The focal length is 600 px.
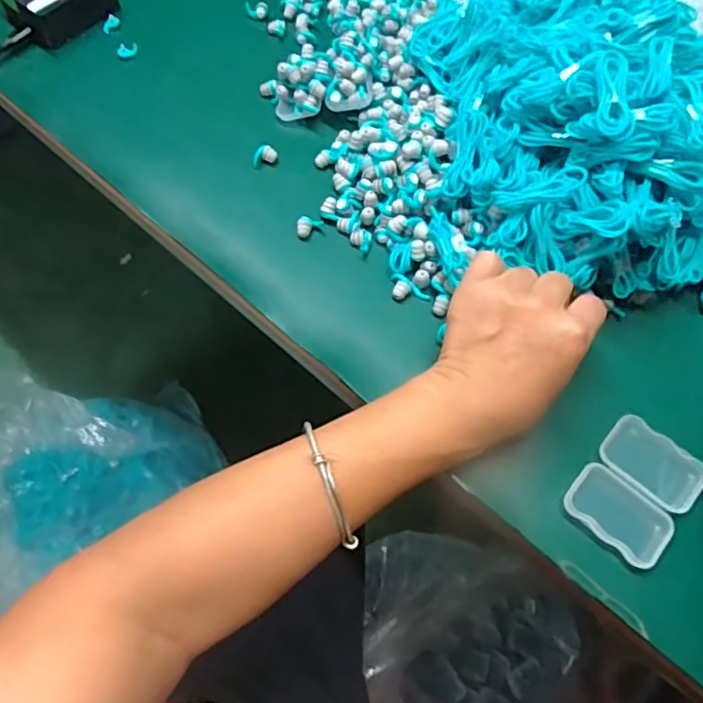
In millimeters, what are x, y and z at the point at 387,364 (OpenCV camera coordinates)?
(23, 8, 394)

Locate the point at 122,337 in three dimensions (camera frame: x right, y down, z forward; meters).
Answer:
(-0.451, -0.029, 1.153)

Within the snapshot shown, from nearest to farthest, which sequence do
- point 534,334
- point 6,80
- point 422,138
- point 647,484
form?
point 534,334 < point 647,484 < point 422,138 < point 6,80

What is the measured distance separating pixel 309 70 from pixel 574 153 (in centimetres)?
21.0

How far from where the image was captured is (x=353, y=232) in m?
0.425

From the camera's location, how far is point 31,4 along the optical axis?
0.470 metres

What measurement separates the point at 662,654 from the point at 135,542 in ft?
0.915

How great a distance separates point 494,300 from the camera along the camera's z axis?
33.7cm

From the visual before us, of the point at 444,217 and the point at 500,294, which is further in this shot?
the point at 444,217

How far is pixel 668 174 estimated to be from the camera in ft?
1.219

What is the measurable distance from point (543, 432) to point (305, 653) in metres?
0.266

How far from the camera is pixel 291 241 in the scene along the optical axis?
42.8 centimetres

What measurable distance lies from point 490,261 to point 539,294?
1.35 inches

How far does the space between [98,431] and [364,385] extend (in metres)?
0.390

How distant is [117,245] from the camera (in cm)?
122.1

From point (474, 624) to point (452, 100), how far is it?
70.1 cm

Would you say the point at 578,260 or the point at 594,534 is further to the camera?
the point at 578,260

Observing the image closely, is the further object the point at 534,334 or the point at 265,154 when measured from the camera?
the point at 265,154

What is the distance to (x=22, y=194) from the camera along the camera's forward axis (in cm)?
118.6

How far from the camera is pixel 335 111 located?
463 millimetres

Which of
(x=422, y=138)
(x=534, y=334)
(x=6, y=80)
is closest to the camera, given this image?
(x=534, y=334)

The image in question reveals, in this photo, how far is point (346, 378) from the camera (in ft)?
1.268

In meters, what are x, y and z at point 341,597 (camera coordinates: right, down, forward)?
(-0.010, 0.210, 0.517)
